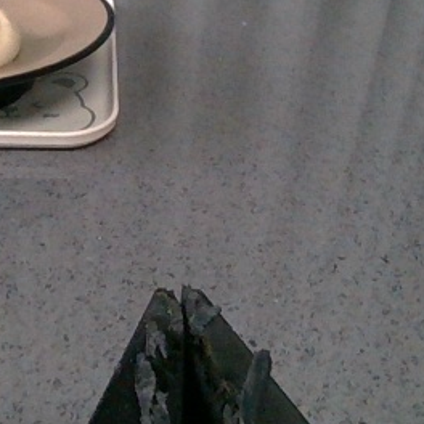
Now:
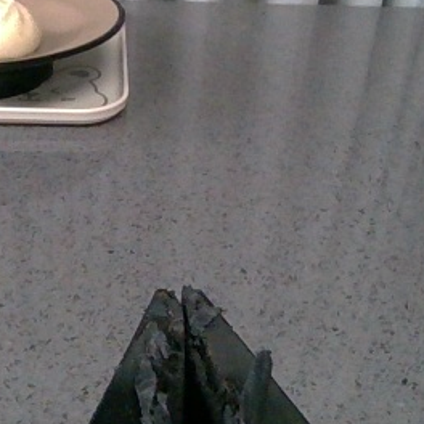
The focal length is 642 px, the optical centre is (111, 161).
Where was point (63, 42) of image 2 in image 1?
[45, 51]
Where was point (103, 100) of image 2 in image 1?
[90, 116]
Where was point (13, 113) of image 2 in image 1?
out of view
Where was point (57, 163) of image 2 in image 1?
[36, 198]
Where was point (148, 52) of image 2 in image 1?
[140, 55]
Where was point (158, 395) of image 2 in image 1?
on the gripper
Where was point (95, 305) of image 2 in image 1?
[78, 394]
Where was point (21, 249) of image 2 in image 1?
out of view
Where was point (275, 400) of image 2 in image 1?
on the gripper
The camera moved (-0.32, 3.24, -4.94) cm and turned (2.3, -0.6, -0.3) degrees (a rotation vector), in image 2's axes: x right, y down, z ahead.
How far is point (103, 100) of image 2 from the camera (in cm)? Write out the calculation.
Match in image 1: (90, 116)
Lens distortion: small
Corrected for the turn = (90, 116) rotated by (-2.3, 0.6, 0.3) degrees = (97, 142)
Shift in y = 142 - 100 = 42 px
Pixels from centre = 142 - 161 = -19 px
Depth = (focal length · move down - pixels from centre · move ahead) / shift = (642 · 3.24 - (-19) · (-4.94)) / 42 = (2080.08 - 93.86) / 42 = 1986.22 / 42 = 47.3 cm
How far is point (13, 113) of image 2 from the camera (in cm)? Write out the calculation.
Match in image 1: out of view, so can't triangulate
Estimated depth ≈ 42.5 cm
